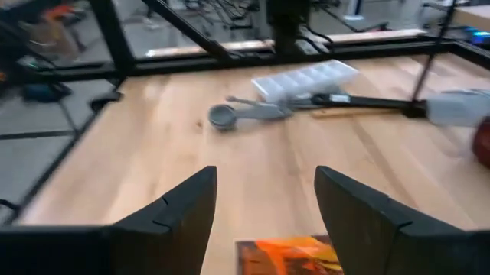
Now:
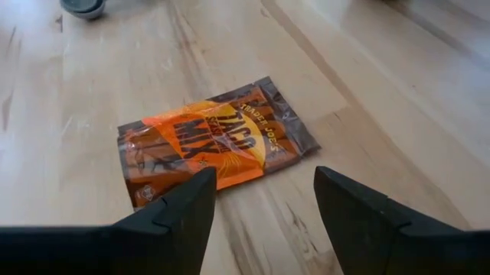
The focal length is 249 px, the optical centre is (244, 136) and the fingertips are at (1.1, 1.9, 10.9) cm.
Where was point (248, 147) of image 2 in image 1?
out of view
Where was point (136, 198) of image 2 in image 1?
out of view
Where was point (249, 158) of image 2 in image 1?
out of view
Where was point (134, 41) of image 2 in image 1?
[252, 156]
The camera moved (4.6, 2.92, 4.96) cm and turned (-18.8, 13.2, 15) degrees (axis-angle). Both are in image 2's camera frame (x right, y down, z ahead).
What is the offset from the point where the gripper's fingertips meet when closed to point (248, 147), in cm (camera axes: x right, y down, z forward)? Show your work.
Match in image 1: out of view, so can't triangulate
Depth by eye ≈ 17.0 cm
Right of the camera = (x − centre x) × depth ÷ focal length = (248 − 244) × 17.0 ÷ 249 = 0.3 cm
Down from the camera = (y − centre y) × depth ÷ focal length = (147 − 136) × 17.0 ÷ 249 = 0.8 cm
Offset = (right, down, depth) − fingertips = (0.3, 0.8, 17.0) − (1.1, 1.9, 10.9) = (-0.8, -1.1, 6.1) cm
If I closed now, would that point be between the fingertips? no
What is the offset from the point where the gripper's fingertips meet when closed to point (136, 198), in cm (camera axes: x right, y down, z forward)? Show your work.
Match in image 1: out of view, so can't triangulate
Depth by eye ≈ 14.7 cm
Right of the camera = (x − centre x) × depth ÷ focal length = (136 − 244) × 14.7 ÷ 249 = -6.4 cm
Down from the camera = (y − centre y) × depth ÷ focal length = (198 − 136) × 14.7 ÷ 249 = 3.7 cm
Offset = (right, down, depth) − fingertips = (-6.4, 3.7, 14.7) − (1.1, 1.9, 10.9) = (-7.5, 1.8, 3.8) cm
If I closed now, would that point be between the fingertips? no
